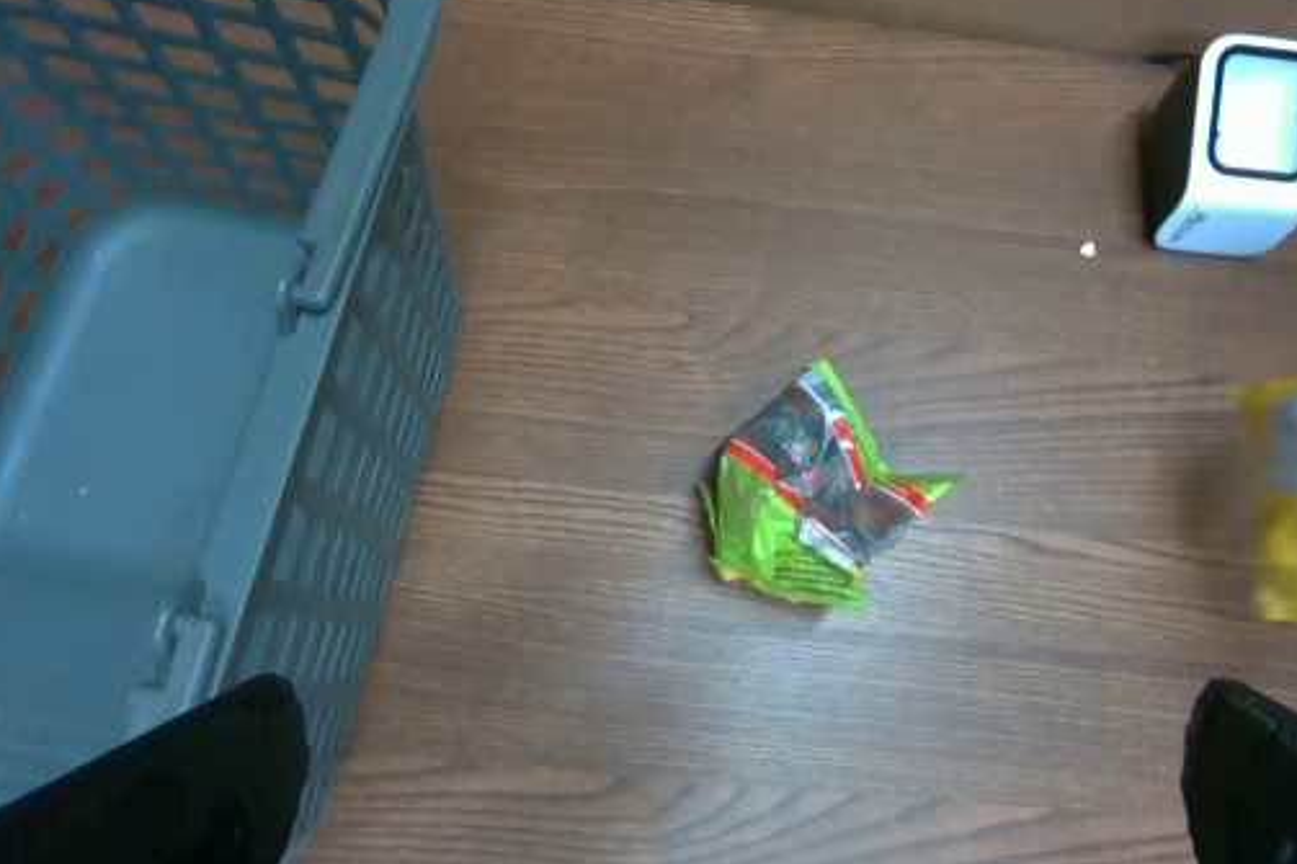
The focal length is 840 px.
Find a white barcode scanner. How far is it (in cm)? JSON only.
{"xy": [1236, 130], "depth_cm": 54.5}
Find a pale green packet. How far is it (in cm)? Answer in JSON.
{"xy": [813, 504], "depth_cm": 48.3}
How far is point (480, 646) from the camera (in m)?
0.48
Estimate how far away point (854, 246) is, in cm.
57.9
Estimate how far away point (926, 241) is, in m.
0.58
